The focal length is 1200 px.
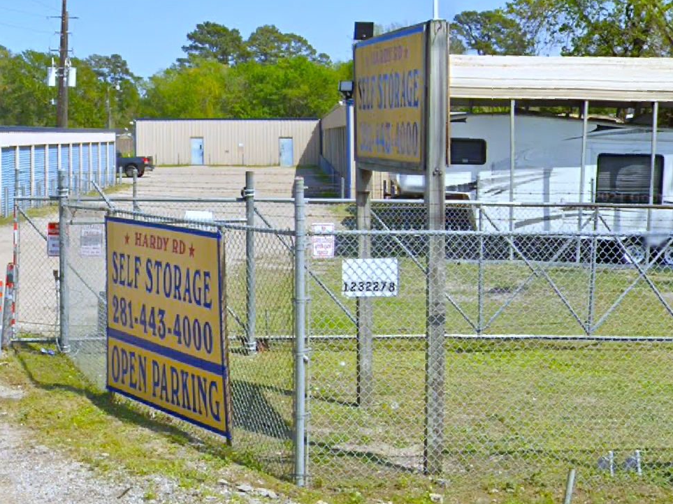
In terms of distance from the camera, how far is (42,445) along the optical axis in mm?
9803

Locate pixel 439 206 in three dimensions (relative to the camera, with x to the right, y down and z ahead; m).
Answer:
(0.78, -0.34, 9.23)

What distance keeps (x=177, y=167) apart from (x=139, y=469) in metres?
60.4

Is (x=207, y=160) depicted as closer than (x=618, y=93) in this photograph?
No

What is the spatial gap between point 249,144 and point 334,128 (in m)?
17.5

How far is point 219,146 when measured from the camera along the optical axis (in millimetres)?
70487

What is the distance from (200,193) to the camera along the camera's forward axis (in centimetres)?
4768

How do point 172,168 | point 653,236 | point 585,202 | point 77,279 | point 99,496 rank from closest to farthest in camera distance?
point 99,496, point 653,236, point 77,279, point 585,202, point 172,168

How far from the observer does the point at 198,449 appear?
31.7 feet

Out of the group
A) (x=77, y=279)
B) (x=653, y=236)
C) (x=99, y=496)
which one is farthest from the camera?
(x=77, y=279)

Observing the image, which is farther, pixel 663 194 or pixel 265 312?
pixel 663 194

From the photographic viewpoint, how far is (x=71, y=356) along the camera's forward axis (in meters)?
13.6

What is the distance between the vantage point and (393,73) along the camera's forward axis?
1017cm

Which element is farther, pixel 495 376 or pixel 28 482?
pixel 495 376

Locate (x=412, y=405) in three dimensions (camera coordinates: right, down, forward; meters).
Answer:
(0.70, 1.43, 11.33)

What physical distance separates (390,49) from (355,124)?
4.10ft

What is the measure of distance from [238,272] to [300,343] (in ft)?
27.8

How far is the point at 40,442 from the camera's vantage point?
9894 mm

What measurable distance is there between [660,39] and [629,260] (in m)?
22.9

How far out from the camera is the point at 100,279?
13.6 meters

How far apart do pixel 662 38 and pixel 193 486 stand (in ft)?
97.6

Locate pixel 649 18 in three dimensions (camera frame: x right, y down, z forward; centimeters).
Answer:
(880, -661, 3492)

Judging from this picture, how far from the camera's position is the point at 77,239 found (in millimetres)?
13885
